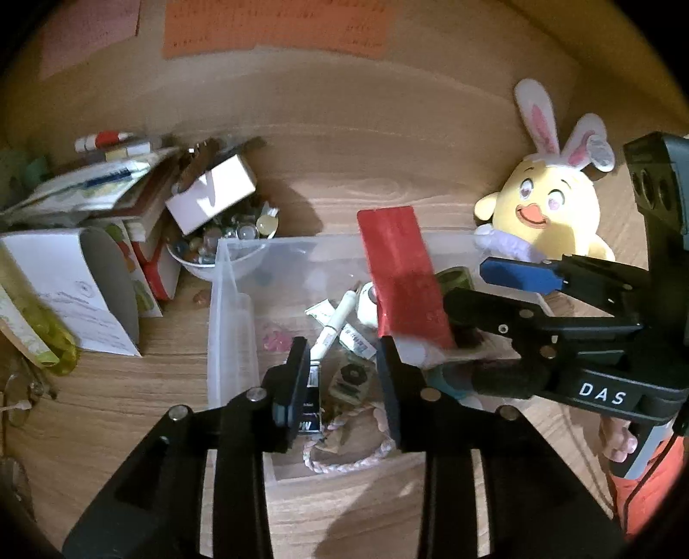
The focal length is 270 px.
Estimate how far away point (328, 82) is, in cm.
19.9
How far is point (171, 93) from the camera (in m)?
0.16
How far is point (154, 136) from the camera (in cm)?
17.9
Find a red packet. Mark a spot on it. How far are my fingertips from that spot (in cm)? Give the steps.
Where the fingertips would meet: pixel (343, 347), depth ≈ 13.1 cm
Red packet: pixel (408, 290), depth ≈ 19.6 cm
Ahead = object depth − fingertip depth = 19.6 − 13.1 = 6.5 cm
Right of the fingertips ≈ 4.8 cm
Down from the fingertips ≈ -2.6 cm
Straight-line distance = √(ahead² + right² + down²) = √(6.5² + 4.8² + (-2.6)²) = 8.5 cm
